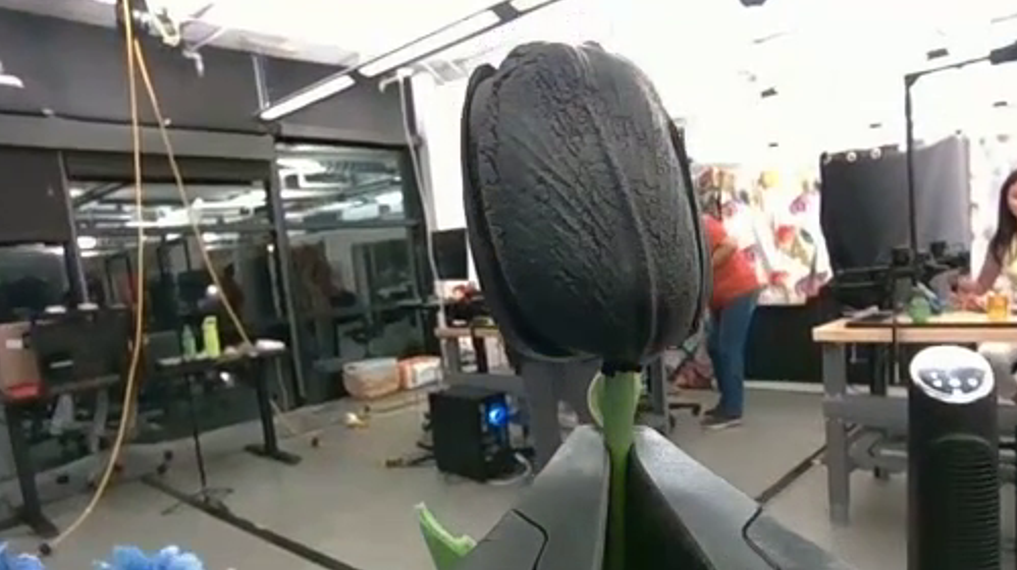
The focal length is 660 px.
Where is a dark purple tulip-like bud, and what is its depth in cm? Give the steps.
Location: (585, 182)
Edge pixels: (543, 44), (613, 362)
Size in the image = √((613 - 543)² + (362 - 44)²) = 326 px
Real size ≈ 4.5 cm
Depth = focal length · real size / size in the image = 660 · 4.5 / 326 = 9.1 cm
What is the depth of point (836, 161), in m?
4.137
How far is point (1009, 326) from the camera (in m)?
2.286
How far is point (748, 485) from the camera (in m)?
3.196
